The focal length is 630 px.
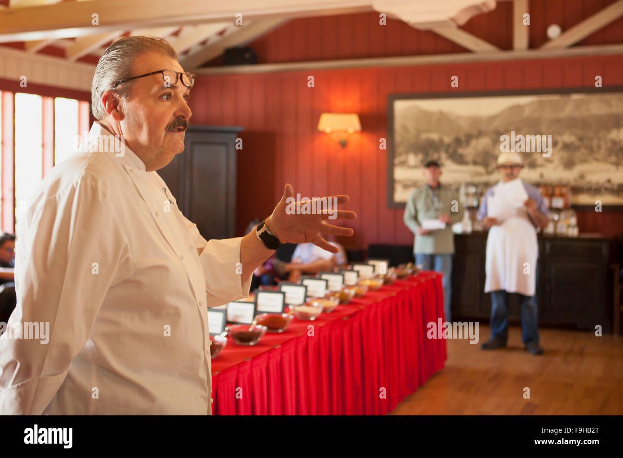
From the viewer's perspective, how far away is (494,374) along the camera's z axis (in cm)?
478

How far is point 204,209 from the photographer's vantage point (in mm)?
7852

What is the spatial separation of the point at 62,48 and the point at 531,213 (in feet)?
18.0

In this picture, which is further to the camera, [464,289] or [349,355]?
[464,289]

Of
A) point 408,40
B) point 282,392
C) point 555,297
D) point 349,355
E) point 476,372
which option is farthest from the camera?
point 408,40

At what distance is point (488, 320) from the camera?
6969 millimetres

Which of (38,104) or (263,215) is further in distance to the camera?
(263,215)

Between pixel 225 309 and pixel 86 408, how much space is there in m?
1.67

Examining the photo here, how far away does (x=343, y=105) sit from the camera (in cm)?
782

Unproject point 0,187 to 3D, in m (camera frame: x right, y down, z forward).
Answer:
(-3.19, -0.42, 6.44)

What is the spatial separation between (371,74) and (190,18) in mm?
3269

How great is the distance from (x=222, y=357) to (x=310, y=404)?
0.62 metres

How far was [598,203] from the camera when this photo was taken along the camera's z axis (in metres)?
6.69

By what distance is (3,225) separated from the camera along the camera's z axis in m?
6.55

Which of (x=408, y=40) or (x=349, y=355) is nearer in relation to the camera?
(x=349, y=355)

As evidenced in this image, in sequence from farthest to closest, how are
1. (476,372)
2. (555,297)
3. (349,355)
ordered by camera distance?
(555,297) > (476,372) > (349,355)

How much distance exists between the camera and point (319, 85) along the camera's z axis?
26.0ft

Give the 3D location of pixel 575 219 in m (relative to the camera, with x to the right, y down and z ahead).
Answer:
(2.80, -0.10, 6.65)

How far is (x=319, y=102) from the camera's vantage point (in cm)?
795

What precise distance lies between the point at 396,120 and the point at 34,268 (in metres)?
6.68

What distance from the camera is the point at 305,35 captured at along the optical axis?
26.4ft

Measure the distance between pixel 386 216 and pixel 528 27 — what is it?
8.82 ft

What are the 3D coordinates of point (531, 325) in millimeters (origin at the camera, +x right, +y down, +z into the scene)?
(1893, 826, 5398)
